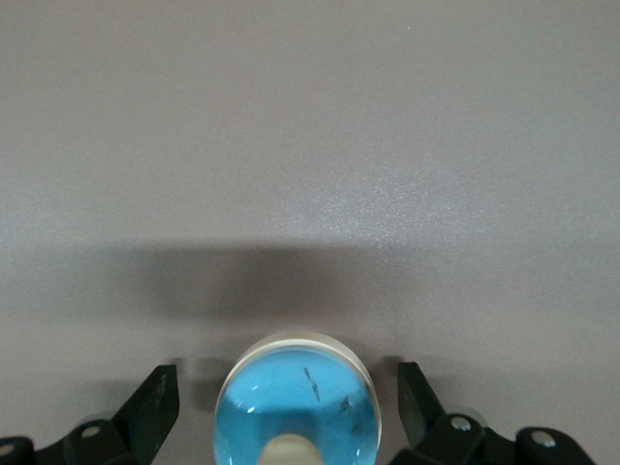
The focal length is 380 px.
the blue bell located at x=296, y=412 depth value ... 11.8 cm
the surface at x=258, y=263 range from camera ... 15.4 cm
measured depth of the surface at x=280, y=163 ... 15.5 cm
